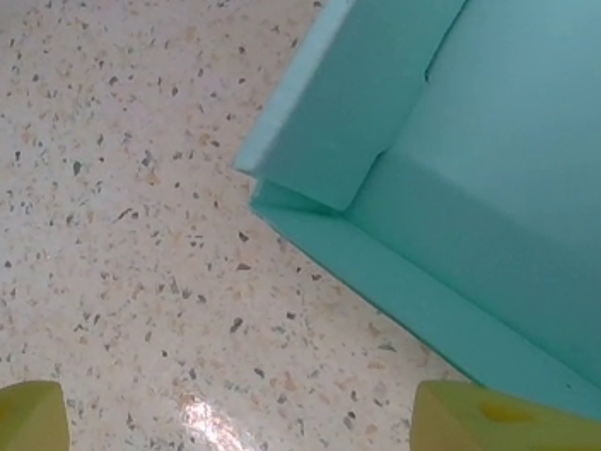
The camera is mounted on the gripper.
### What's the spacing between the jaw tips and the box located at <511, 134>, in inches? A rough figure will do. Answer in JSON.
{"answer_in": 3}

